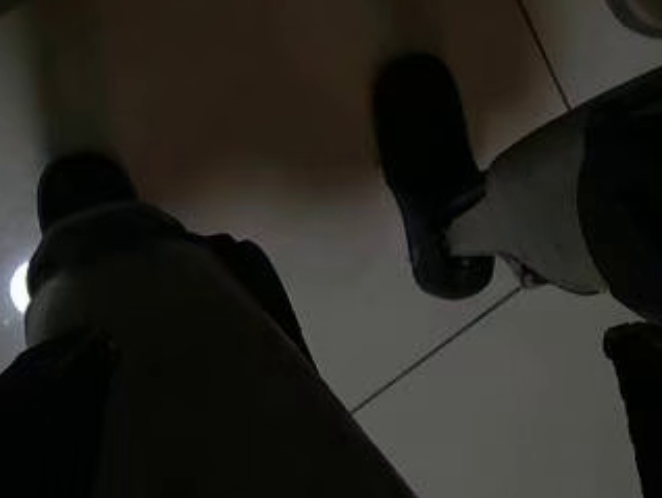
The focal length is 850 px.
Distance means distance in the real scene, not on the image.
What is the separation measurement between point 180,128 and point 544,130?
0.270 metres

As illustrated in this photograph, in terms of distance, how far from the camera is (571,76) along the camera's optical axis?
2.186 ft

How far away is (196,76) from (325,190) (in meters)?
0.126

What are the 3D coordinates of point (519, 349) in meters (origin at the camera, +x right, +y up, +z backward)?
(0.156, -0.082, -0.708)

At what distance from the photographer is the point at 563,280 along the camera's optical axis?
0.405 metres

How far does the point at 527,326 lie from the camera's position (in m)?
0.706

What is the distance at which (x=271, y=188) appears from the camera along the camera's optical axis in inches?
24.00

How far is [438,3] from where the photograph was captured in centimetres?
62.1

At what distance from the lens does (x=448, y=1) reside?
623 mm

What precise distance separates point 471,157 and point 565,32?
129 millimetres

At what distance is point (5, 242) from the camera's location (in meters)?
0.560

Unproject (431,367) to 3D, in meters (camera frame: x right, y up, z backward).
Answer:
(0.080, -0.094, -0.681)

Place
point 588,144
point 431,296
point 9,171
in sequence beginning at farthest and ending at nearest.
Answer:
point 431,296, point 9,171, point 588,144

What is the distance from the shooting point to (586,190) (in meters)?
0.337

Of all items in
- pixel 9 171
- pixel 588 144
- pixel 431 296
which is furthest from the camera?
pixel 431 296

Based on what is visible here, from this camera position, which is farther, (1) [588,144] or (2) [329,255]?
(2) [329,255]

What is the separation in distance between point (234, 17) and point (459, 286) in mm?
248

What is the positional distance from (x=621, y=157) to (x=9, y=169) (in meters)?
0.399

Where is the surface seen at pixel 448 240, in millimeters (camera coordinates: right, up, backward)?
(80, 6, -580)

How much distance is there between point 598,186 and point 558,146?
5.2cm

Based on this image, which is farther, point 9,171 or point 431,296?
point 431,296

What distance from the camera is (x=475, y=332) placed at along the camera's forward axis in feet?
2.263
